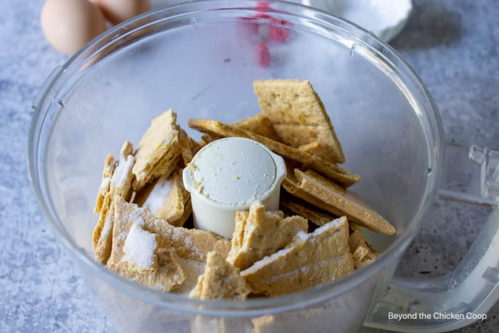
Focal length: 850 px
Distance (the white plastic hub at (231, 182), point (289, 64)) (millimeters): 108
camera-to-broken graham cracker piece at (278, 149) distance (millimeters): 446
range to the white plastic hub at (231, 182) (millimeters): 419
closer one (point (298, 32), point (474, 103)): point (298, 32)
